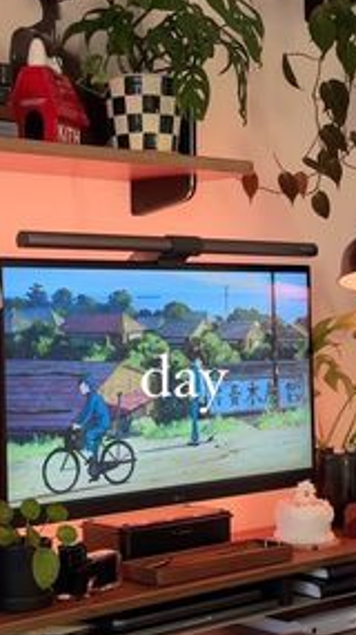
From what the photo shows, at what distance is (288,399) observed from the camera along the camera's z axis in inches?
78.8

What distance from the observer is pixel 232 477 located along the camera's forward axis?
1.91 metres

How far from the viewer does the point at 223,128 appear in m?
2.17

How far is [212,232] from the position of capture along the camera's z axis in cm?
214

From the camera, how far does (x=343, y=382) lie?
7.21 ft

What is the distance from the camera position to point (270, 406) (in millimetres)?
1972

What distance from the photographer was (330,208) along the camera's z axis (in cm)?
235

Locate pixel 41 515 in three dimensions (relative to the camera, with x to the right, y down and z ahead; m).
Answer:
(-0.17, 0.25, 1.56)

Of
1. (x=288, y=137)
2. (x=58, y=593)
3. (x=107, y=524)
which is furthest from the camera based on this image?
(x=288, y=137)

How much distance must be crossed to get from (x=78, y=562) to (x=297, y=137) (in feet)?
3.43

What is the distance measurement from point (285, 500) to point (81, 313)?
47 centimetres

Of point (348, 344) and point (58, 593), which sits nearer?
point (58, 593)

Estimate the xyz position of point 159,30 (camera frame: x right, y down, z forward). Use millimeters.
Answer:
(-28, -432, 1855)

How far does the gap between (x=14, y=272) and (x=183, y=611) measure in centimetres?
51

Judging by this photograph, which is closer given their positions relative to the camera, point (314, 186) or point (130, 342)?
point (130, 342)

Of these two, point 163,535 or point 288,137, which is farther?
point 288,137

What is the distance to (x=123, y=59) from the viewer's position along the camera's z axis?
189 cm

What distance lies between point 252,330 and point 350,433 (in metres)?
0.42

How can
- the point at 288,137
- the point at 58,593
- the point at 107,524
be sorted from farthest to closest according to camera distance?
the point at 288,137
the point at 107,524
the point at 58,593

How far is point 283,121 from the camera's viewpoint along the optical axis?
2.28 m

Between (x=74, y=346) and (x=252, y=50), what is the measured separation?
57 centimetres

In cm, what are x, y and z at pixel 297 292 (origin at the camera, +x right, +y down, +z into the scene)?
(20, -4, 203)

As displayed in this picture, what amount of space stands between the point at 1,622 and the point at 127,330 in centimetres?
50
